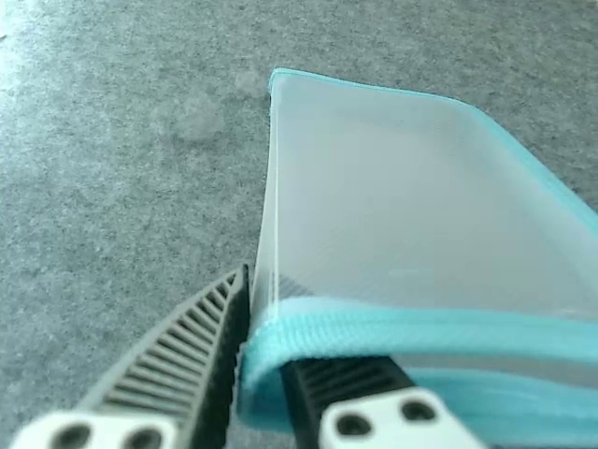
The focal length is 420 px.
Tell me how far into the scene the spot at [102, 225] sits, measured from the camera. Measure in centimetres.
20.7 centimetres
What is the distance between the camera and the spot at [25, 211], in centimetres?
20.7 centimetres
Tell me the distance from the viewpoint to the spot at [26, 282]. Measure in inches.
7.6 inches
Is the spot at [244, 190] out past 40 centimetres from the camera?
No
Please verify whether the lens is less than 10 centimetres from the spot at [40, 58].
No
